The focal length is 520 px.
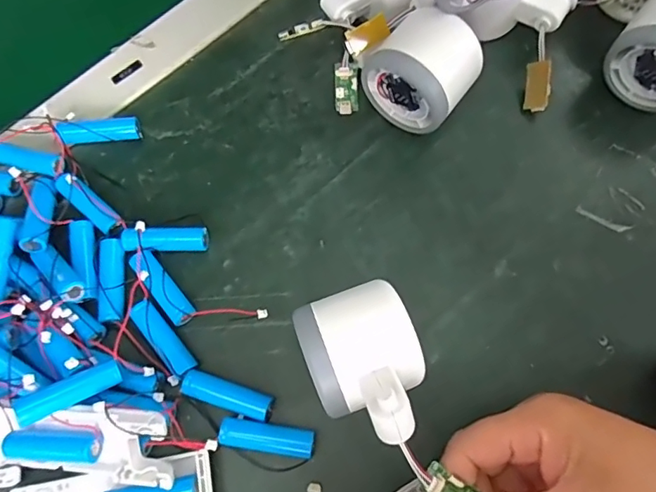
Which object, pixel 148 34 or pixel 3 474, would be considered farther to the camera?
pixel 148 34

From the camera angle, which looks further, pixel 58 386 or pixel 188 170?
pixel 188 170

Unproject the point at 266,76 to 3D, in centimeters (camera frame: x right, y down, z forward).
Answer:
(-4.3, -11.9, 36.1)

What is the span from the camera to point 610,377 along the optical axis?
0.938 ft

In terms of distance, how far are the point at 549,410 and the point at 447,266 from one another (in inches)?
4.09

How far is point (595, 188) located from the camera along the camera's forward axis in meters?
0.32

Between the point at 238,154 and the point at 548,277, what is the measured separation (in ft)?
0.69

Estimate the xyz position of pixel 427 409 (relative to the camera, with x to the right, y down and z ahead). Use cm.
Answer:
(5.5, 9.1, 28.7)

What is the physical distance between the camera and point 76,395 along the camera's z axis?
27.0 cm

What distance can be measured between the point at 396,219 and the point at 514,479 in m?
0.16

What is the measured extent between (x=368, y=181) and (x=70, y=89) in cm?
21.3

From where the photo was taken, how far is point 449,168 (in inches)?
13.05

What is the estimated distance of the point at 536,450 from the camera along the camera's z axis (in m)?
0.23

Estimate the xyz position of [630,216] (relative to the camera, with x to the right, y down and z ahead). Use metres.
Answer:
(0.186, -0.018, 0.314)

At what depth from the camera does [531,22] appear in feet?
1.10

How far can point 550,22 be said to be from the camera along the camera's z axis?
1.075 feet

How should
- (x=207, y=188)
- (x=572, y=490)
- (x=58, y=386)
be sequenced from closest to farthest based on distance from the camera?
(x=572, y=490) < (x=58, y=386) < (x=207, y=188)

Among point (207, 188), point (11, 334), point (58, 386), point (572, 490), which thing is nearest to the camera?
point (572, 490)

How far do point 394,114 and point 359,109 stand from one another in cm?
2.6

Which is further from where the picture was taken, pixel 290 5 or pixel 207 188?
pixel 290 5

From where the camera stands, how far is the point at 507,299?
30.4 centimetres

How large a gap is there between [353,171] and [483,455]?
0.18 m

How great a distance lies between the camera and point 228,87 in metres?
0.36
